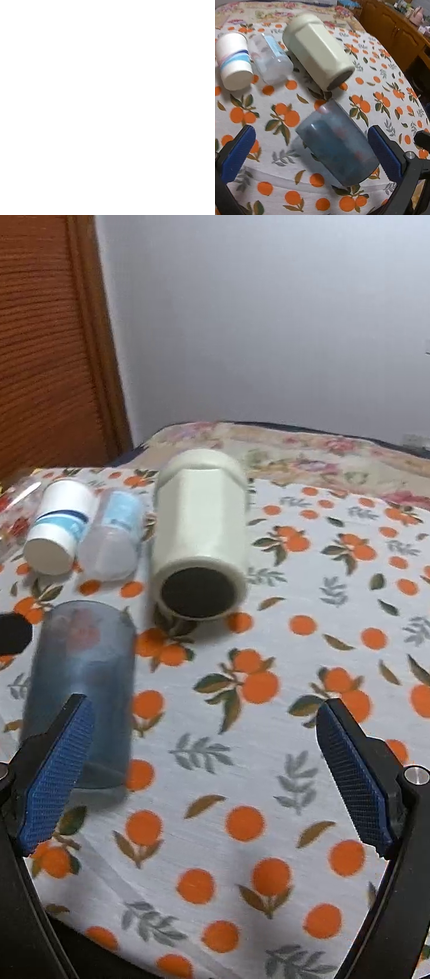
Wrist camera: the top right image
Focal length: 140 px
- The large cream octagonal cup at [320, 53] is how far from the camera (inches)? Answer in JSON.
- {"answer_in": 8.2}
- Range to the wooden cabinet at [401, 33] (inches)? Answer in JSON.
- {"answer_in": 46.5}
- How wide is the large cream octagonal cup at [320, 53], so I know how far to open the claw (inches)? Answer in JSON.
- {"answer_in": 2.9}
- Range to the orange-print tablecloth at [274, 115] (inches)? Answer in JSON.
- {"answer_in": 7.8}
